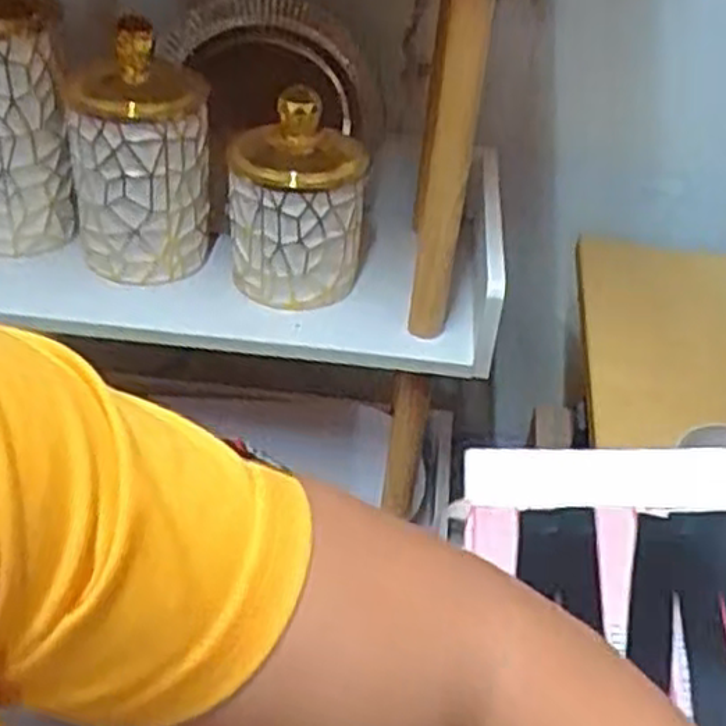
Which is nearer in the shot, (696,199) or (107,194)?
(107,194)

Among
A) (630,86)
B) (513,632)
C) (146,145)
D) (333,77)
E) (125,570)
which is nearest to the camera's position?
(125,570)

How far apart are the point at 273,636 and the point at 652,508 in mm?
368

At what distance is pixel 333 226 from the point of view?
2.412 feet

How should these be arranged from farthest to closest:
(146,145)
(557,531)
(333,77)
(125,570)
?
(333,77)
(146,145)
(557,531)
(125,570)

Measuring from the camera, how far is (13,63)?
72.5 cm

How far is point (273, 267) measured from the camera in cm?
74.5

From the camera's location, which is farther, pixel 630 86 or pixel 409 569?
pixel 630 86

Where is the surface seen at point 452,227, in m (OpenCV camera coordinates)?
(0.085, -0.128, 0.904)

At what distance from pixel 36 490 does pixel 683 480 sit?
44.5 centimetres

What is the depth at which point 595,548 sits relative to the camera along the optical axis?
57.8cm

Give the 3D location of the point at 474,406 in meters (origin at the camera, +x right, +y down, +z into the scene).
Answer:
(0.120, 0.047, 1.022)

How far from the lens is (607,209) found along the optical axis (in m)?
1.081

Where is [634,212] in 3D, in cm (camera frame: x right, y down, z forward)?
(30.3, -16.8, 105.5)

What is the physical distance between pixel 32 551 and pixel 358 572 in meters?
0.102

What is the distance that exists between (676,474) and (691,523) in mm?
31

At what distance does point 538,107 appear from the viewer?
3.575ft

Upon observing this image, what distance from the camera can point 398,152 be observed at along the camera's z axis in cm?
95.9

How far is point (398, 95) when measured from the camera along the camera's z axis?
3.694ft

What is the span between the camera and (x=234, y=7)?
94.0 cm

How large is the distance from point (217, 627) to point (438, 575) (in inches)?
3.07

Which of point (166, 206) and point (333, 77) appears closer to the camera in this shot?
point (166, 206)

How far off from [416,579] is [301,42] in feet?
2.396
